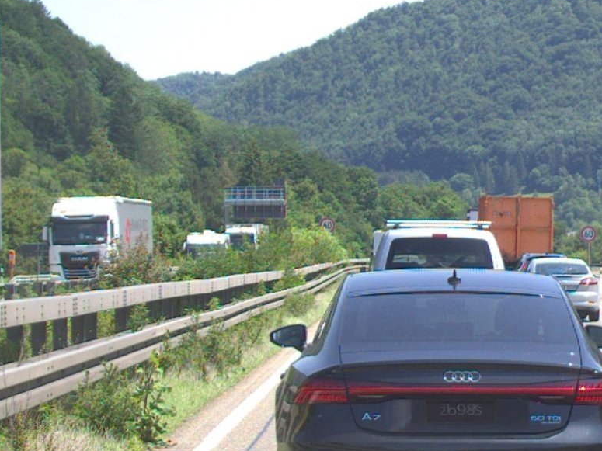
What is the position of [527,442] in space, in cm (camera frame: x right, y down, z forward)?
(108, 103, 1266)

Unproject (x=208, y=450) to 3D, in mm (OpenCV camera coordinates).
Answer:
(-700, 1693, 20203)

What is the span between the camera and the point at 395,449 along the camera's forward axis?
500 inches

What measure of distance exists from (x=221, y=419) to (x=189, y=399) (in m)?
0.42

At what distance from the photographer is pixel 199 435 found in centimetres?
2191

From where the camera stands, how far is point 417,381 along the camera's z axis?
12651mm

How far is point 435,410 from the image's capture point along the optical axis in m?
12.6

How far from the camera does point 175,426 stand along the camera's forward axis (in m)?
20.5

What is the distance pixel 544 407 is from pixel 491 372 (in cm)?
30

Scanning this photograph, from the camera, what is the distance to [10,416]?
16.5 metres

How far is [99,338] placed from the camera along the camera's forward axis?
80.6 feet

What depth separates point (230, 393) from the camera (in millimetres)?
26869

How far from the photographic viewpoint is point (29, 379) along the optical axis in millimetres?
17177

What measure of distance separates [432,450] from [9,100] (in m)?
11.1

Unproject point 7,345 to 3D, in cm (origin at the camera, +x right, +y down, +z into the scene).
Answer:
(-211, 86, 1928)

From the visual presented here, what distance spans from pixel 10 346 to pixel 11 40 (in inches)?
180
